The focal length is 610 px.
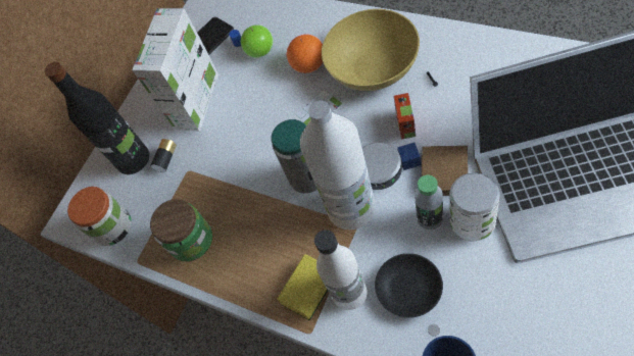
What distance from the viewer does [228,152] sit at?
122.1cm

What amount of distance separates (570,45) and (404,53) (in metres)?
0.306

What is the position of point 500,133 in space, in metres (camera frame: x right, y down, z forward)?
(0.311, -0.076, 1.060)

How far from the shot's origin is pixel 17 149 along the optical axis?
1246mm

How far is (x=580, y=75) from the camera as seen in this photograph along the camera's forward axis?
98.9cm

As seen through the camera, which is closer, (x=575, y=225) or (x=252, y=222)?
(x=575, y=225)

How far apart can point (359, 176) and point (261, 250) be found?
0.846ft

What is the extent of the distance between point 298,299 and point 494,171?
403mm

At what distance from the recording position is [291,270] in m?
1.072

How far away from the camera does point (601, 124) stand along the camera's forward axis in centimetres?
108.4

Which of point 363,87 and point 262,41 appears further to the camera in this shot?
point 262,41

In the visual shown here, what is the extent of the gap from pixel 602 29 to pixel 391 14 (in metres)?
1.405

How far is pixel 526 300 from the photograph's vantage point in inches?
38.50

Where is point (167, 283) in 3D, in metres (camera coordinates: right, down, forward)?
(-0.273, 0.193, 1.108)

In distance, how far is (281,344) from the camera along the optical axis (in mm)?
1957

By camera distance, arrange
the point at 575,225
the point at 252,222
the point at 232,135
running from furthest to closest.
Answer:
the point at 232,135 > the point at 252,222 > the point at 575,225

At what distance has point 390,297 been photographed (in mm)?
1014
